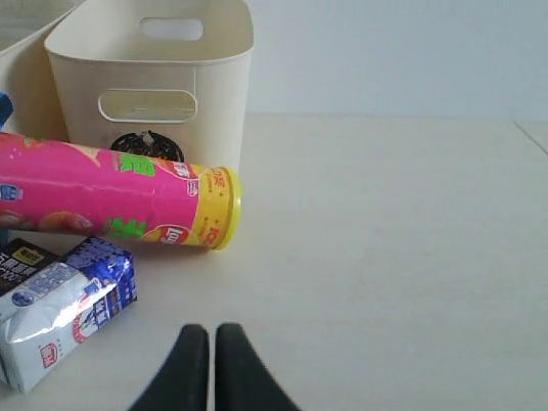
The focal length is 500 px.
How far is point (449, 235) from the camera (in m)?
0.452
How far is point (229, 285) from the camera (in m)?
0.393
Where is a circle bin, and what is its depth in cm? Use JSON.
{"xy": [151, 74], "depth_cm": 38.7}
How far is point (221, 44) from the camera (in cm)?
58.6
